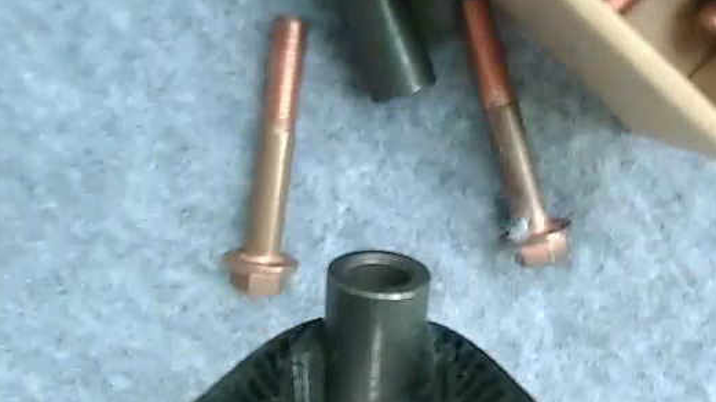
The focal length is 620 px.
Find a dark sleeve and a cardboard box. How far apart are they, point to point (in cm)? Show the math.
Dark sleeve: at (375, 300), depth ≈ 10.5 cm
Cardboard box: at (596, 18), depth ≈ 11.8 cm
Offset in the image plane ≈ 6.6 cm
Depth offset = 11.8 − 10.5 = 1.3 cm
Distance = √(offset in the image plane² + depth offset²) = √(6.6² + 1.3²) = 6.7 cm
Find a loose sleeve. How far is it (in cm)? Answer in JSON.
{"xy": [386, 26], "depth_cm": 15.2}
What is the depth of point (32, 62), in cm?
16.5
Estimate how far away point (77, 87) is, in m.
0.167
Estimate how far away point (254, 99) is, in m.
0.169
